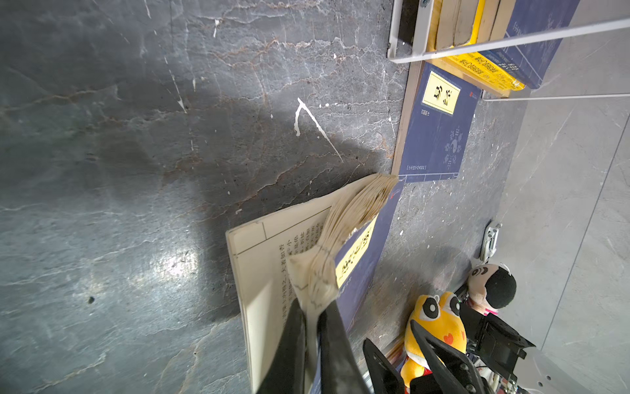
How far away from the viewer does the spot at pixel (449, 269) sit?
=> 19 inches.
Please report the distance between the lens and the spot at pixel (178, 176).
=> 5 inches.
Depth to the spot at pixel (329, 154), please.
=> 8 inches.
